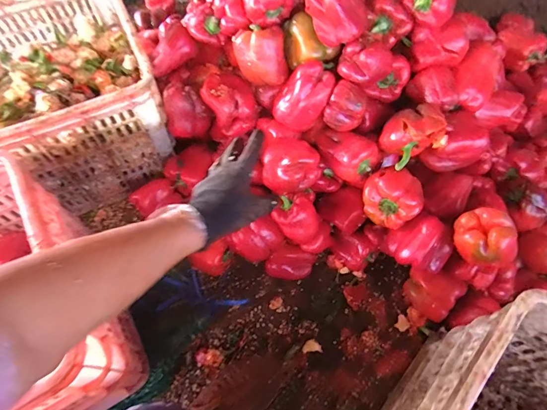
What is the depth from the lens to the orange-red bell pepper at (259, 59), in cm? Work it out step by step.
Edge pixels: (259, 29), (259, 86)
Actual size parallel to the image plane ~ 10.1 cm
Size in pixels = 86 - 29 = 57 px
Focal length ~ 370 px
Depth = focal length * actual size / size in pixels = 370 * 10.1 / 57 = 65.6 cm
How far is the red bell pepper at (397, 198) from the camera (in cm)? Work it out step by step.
Edge pixels: (393, 167), (393, 229)
Actual size parallel to the image plane ~ 10.7 cm
Size in pixels = 229 - 167 = 62 px
Depth = focal length * actual size / size in pixels = 370 * 10.7 / 62 = 63.9 cm
